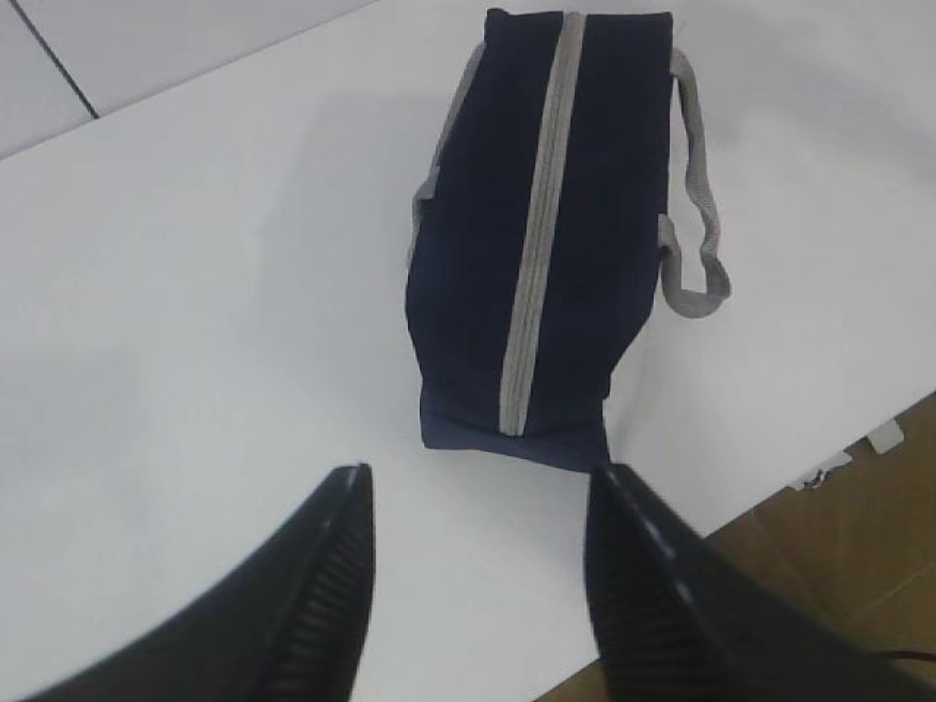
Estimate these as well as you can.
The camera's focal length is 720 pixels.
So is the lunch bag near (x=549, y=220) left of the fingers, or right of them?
right
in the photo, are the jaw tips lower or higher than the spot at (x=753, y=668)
higher
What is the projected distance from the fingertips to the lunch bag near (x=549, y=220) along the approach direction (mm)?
248
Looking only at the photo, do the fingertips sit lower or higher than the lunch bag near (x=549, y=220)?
lower
